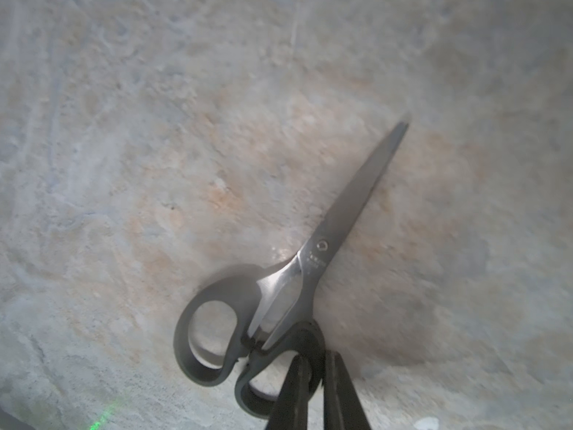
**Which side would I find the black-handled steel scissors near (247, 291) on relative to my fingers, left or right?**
left

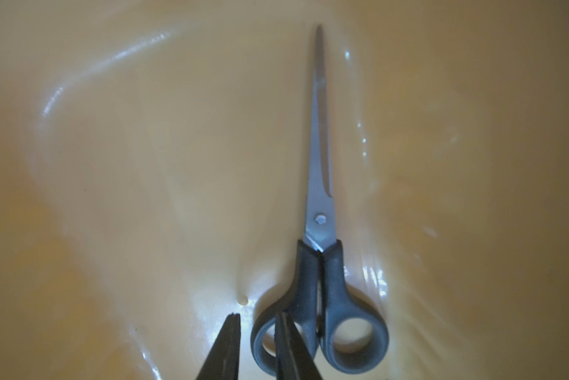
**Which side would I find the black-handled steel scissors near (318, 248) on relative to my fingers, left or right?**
right

